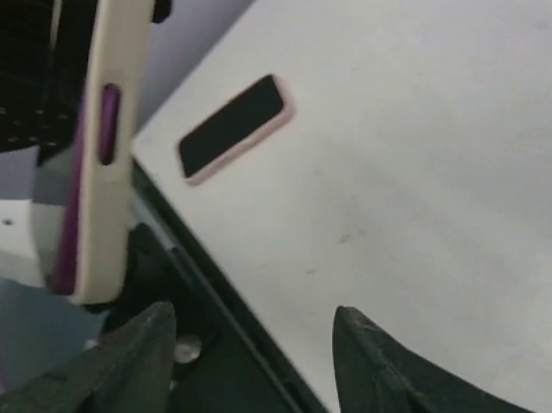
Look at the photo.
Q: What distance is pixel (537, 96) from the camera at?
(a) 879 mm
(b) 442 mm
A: b
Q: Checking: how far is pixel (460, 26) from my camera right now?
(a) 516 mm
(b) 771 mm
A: a
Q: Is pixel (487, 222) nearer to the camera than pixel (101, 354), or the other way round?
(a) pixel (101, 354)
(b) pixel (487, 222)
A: a
